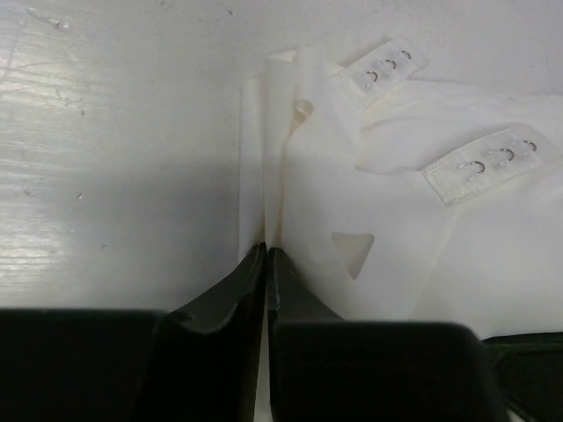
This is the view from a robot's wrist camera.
From where the picture was taken, the surface at (366, 117) is about 173 mm away.
Depth-wise, of the surface at (385, 51) and the surface at (534, 309), the nearer is the surface at (385, 51).
Of the surface at (511, 30) and the surface at (280, 233), the one nearer the lens is the surface at (280, 233).
